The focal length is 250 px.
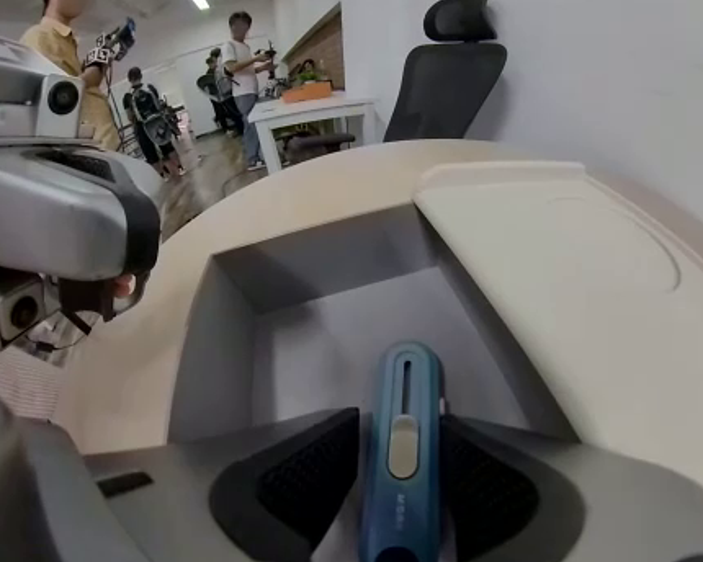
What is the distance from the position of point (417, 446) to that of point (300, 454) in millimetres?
51

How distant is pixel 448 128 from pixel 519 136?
25.5 cm

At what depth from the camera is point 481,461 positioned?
0.193 ft

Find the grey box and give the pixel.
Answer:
[201, 340]

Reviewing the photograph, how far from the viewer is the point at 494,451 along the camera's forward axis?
55 millimetres

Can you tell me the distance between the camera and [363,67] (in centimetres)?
127.2

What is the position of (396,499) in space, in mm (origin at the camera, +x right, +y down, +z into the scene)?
(14, 86, 76)

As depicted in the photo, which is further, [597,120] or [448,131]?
[448,131]

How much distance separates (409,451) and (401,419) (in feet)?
0.05

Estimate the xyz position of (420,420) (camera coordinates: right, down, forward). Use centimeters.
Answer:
(2.8, 6.0, 9.4)

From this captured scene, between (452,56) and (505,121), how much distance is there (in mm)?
342

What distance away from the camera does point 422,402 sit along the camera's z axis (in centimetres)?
9.8

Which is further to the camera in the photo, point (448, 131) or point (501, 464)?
point (448, 131)

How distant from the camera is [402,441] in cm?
9.1

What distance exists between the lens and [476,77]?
60.4 cm

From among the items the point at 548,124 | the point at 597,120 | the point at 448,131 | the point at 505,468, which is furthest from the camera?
the point at 448,131

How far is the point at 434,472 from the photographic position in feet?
0.26

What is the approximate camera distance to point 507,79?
58.1 centimetres
